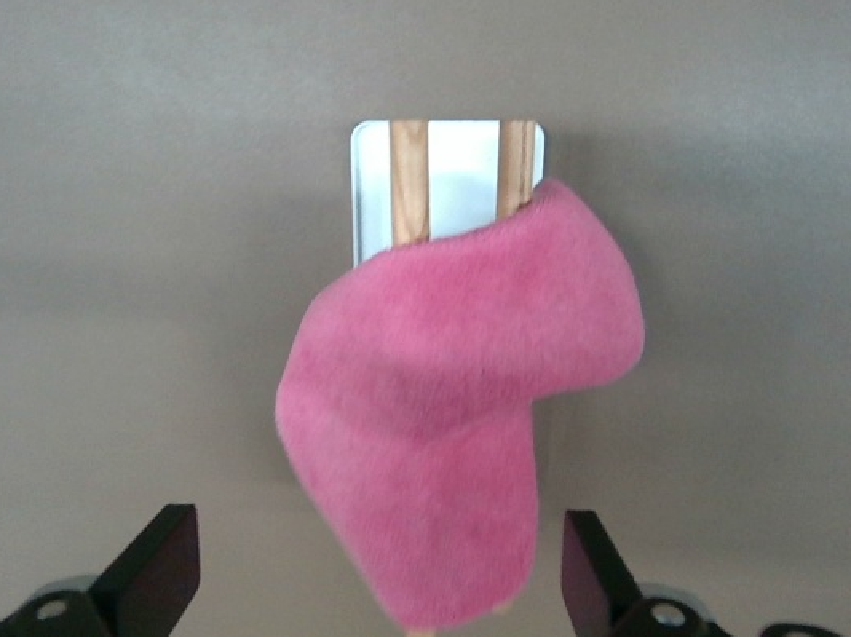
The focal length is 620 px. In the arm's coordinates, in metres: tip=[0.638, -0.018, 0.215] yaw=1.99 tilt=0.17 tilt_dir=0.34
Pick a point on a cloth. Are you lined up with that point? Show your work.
Cloth: at (465, 399)
Where the gripper would land: (398, 410)
Offset right in the image ≈ 0.027 m
Offset up in the image ≈ 0.004 m
Image right, in the arm's axes = (cos(yaw), sin(yaw)) = (cos(1.99), sin(1.99)) = (-0.407, 0.913)
Image up, in the arm's axes = (-sin(yaw), cos(yaw)) = (-0.913, -0.407)
Move = offset right · image right + offset up · image up = 0.027 · (-0.407, 0.913) + 0.004 · (-0.913, -0.407) = (-0.015, 0.023) m
Target = tip + move = (0.638, -0.018) + (-0.015, 0.023) = (0.623, 0.005) m
Distance to move = √((-0.015)² + 0.023²) = 0.027 m
Lined up (within 0.02 m)? 0.027 ≥ 0.02, so no
